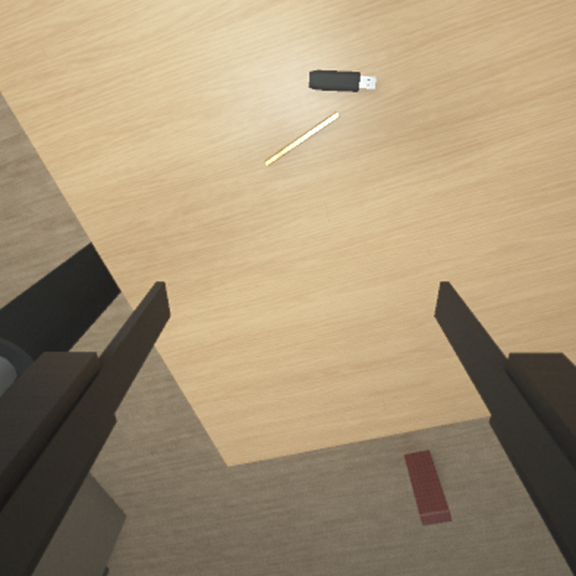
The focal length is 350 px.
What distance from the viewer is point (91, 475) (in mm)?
1746

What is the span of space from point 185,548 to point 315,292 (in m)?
2.227

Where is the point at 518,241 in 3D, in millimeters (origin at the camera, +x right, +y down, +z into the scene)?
(212, -43, 315)

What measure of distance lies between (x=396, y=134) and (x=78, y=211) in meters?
0.287

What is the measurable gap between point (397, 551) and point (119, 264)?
7.407 ft

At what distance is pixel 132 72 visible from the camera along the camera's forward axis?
0.257 metres

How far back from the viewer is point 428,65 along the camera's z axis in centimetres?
24.4

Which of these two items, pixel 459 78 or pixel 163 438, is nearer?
pixel 459 78

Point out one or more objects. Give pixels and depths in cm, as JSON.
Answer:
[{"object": "plug", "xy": [340, 81], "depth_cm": 24.4}]

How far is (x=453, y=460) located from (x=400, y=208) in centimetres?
164.8

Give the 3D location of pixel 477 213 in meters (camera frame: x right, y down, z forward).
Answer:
(0.168, -0.067, 0.303)

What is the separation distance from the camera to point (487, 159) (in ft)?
0.911

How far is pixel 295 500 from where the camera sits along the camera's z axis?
1.794 meters

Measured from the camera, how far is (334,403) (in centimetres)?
43.3

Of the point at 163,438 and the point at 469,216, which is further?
the point at 163,438

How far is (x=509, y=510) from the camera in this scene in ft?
5.814

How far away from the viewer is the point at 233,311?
371 millimetres
